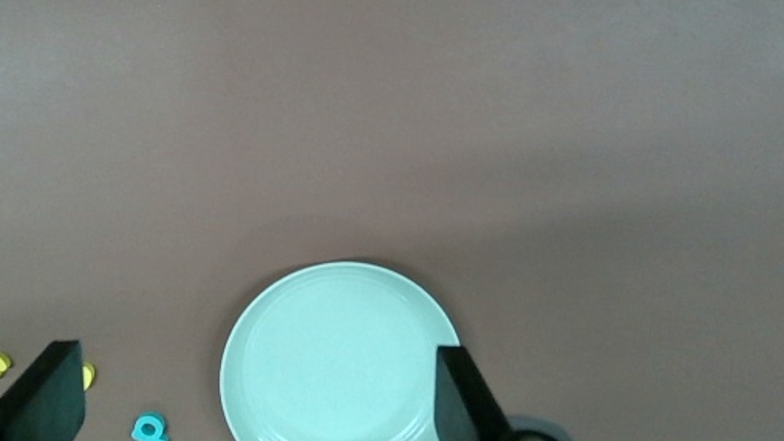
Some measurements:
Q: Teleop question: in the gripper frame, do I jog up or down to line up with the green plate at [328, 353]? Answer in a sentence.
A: The gripper should go down.
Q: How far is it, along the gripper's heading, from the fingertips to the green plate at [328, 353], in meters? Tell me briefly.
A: The green plate: 0.32 meters.
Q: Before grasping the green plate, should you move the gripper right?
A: Yes.
